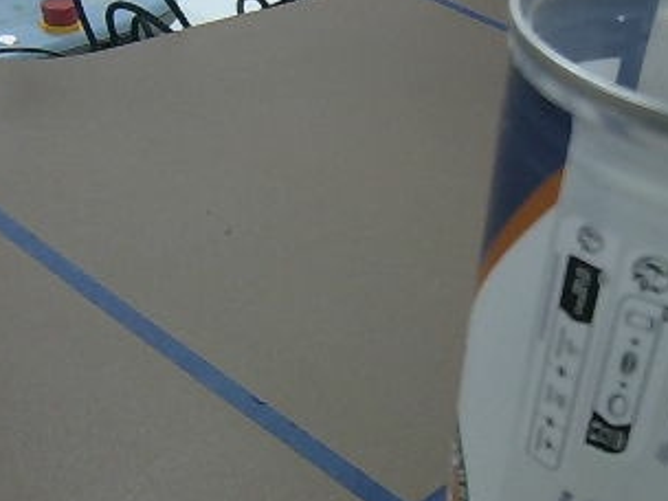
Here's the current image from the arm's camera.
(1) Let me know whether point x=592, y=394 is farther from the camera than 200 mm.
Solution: No
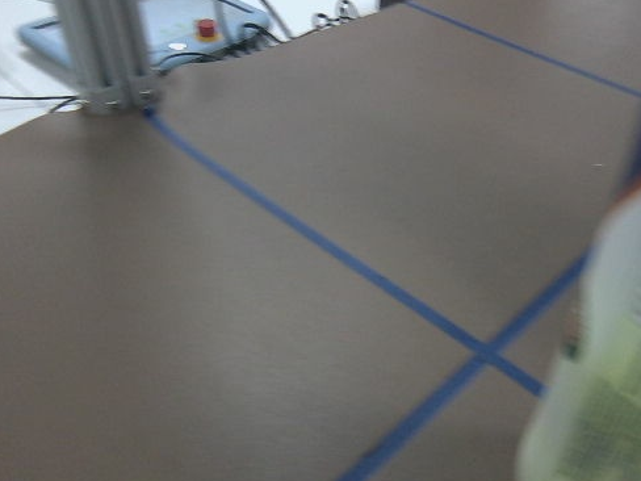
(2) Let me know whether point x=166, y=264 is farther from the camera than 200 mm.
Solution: Yes
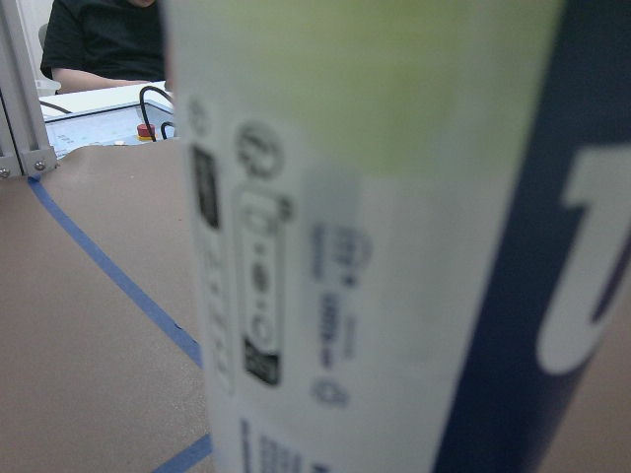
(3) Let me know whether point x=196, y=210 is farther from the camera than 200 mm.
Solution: No
